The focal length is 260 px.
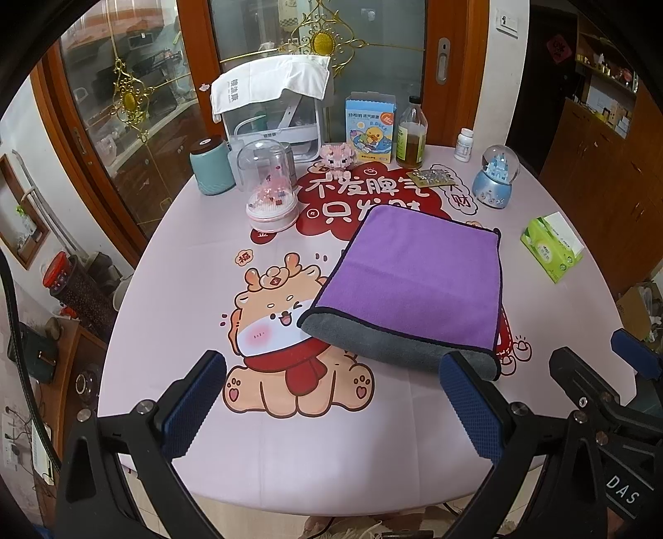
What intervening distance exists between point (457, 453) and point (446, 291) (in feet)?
0.829

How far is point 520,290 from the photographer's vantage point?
381 mm

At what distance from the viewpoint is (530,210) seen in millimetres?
514

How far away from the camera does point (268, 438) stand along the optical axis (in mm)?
277

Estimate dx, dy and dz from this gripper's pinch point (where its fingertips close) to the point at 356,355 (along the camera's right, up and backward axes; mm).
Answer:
(36, -68, -210)

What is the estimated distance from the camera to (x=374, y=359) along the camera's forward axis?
32.5 cm

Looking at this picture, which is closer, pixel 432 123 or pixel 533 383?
pixel 533 383

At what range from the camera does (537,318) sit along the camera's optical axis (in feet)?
1.129

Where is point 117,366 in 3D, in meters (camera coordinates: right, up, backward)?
(-0.391, -0.158, -0.328)

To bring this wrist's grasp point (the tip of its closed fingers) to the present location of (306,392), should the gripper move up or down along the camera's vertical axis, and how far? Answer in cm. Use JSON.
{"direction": "down", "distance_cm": 11.2}

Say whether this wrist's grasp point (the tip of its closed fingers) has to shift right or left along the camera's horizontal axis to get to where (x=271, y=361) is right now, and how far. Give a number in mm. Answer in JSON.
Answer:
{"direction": "left", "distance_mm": 82}

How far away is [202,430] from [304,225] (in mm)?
404

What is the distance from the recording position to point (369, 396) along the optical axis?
1.003ft

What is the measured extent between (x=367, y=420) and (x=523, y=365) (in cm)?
26.2

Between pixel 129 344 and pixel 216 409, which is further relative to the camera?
pixel 129 344

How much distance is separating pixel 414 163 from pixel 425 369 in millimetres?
516

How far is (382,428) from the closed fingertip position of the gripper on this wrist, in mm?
223

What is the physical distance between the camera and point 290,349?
13.75 inches

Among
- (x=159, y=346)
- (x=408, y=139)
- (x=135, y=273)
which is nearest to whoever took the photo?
(x=159, y=346)

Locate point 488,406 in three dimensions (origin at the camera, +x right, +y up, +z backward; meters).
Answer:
(0.054, -0.043, -0.067)

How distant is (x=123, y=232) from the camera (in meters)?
1.002

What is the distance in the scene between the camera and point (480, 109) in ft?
1.914

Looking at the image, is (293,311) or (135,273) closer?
(293,311)

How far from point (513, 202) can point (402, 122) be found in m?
0.360

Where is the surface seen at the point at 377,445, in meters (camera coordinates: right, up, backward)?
(0.059, -0.205, -0.267)

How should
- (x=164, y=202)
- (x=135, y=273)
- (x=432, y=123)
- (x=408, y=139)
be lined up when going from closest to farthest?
(x=135, y=273) → (x=408, y=139) → (x=432, y=123) → (x=164, y=202)

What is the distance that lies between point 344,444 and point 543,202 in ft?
2.654
